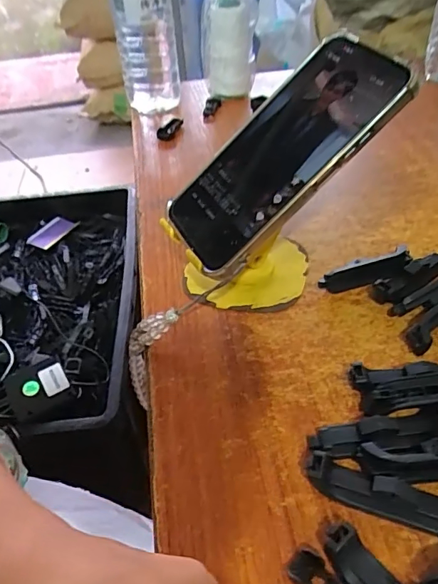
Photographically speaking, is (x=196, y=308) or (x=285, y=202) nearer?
(x=285, y=202)

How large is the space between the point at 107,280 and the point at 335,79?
0.648 meters

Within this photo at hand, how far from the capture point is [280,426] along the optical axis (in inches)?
10.53

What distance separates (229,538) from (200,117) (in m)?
0.488

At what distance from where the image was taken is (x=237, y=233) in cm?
29.3

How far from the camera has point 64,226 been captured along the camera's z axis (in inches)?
39.54

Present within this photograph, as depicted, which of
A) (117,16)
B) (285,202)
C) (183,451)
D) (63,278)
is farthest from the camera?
(63,278)

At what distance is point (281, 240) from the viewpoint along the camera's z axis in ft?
1.269

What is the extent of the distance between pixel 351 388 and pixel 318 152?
14.2cm

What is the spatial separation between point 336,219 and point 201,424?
22.5 cm

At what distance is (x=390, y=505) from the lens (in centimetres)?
22.5

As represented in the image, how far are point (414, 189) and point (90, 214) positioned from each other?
0.752 m

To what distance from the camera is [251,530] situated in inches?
8.94

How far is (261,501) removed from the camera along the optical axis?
0.237m

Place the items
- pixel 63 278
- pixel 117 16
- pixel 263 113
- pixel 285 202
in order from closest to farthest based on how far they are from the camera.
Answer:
pixel 285 202, pixel 263 113, pixel 117 16, pixel 63 278

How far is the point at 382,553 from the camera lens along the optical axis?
218mm

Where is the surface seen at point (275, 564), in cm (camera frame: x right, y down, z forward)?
(2.6, 12.3, 21.5)

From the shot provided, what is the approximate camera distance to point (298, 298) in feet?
1.118

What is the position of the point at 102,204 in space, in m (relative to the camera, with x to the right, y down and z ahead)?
(-0.249, -0.187, 1.019)

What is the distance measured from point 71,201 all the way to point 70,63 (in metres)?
1.561

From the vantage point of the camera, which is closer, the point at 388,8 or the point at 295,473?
the point at 295,473

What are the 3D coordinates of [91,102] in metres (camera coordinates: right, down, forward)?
(-0.541, -0.803, 2.014)

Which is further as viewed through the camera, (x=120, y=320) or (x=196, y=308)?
(x=120, y=320)
